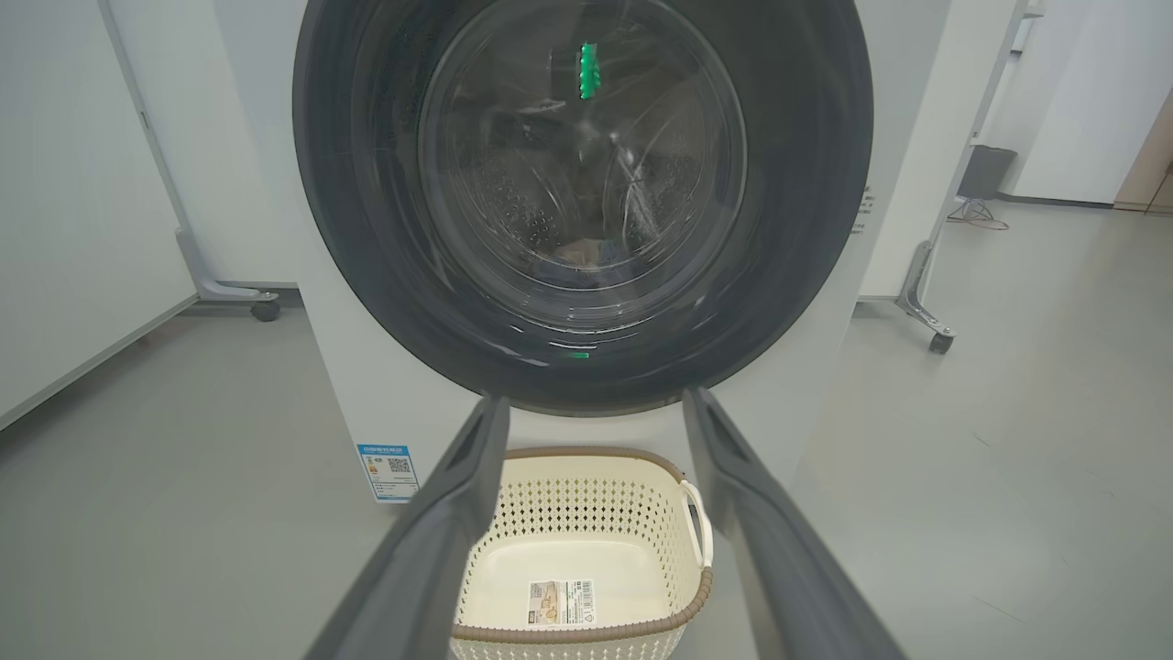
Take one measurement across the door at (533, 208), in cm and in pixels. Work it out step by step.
Physical size ≈ 45.1 cm
Opposite edges: (311, 208), (853, 208)
Apparent size = 853 - 311 = 542 px
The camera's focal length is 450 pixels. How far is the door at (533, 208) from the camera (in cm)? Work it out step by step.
Distance = focal length × physical size / apparent size = 450 × 45.1 / 542 = 37.4 cm
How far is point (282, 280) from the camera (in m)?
0.967
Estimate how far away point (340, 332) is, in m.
0.480
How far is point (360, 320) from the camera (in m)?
0.472
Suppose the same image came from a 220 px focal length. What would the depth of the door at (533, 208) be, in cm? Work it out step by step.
Distance = focal length × physical size / apparent size = 220 × 45.1 / 542 = 18.3 cm
